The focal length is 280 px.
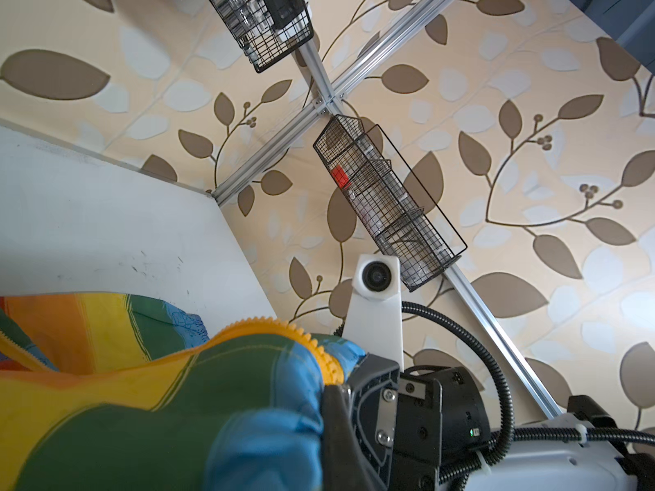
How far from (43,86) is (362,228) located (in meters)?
0.617

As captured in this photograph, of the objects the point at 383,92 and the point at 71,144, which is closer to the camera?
the point at 71,144

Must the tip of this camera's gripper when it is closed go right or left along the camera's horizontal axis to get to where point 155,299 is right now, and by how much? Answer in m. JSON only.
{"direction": "left", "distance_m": 0.249}

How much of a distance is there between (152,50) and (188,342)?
425 millimetres

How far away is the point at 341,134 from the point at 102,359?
624mm

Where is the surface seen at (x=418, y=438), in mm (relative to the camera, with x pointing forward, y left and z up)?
(183, -61, -120)

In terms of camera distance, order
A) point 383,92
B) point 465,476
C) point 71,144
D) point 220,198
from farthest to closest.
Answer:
point 220,198 > point 383,92 > point 71,144 > point 465,476

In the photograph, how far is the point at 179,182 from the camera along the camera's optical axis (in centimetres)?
68.1

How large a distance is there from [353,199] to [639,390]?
0.648 m

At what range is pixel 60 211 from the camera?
0.359 metres

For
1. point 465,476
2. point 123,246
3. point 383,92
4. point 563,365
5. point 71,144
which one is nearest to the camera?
point 465,476

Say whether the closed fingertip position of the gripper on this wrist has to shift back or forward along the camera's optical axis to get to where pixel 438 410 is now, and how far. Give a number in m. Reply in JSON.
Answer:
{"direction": "forward", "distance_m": 0.100}

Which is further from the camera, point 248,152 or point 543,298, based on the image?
point 248,152

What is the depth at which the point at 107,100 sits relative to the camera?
0.441 meters

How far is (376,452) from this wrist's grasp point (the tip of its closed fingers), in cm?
9.6

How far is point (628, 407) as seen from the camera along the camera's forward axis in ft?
1.763

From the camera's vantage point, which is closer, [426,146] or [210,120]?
[210,120]

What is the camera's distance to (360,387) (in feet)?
0.489

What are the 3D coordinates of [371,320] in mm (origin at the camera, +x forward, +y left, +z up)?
(229, -37, -58)

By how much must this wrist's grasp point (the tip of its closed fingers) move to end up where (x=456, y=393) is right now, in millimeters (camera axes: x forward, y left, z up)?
(158, -120, -75)

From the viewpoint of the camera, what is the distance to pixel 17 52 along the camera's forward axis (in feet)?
1.114

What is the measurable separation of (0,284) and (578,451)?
58.2 centimetres

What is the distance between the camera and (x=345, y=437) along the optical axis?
0.226 ft

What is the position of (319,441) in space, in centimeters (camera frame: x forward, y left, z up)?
(6.7, 0.2, -4.5)

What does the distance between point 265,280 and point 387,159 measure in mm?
446

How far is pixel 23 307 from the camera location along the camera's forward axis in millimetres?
263

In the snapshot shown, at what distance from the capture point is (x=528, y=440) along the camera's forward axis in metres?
0.278
